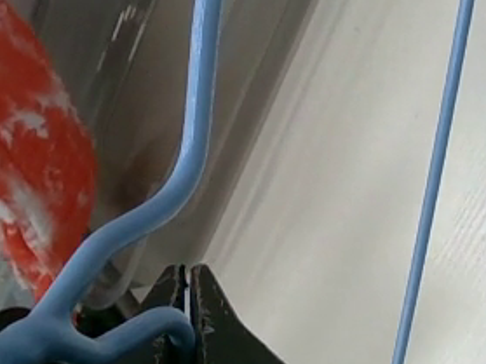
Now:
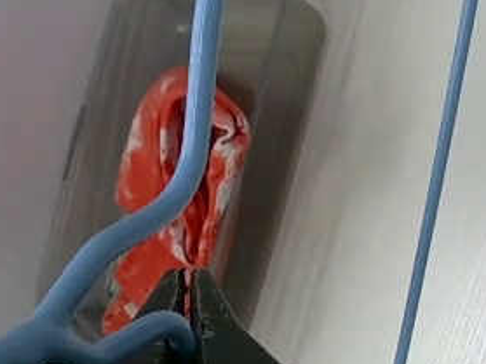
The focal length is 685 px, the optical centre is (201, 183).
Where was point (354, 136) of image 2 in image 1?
[379, 11]
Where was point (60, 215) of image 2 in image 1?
hidden
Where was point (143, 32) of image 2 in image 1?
out of view
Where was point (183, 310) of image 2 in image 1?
on the gripper
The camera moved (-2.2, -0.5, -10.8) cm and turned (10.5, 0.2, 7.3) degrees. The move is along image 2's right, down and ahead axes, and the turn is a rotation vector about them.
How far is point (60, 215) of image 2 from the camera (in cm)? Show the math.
In image 1: hidden, so can't triangulate
Estimated depth ≈ 83.1 cm
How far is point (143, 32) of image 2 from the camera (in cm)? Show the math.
In image 1: out of view, so can't triangulate
Estimated depth ≈ 81.8 cm
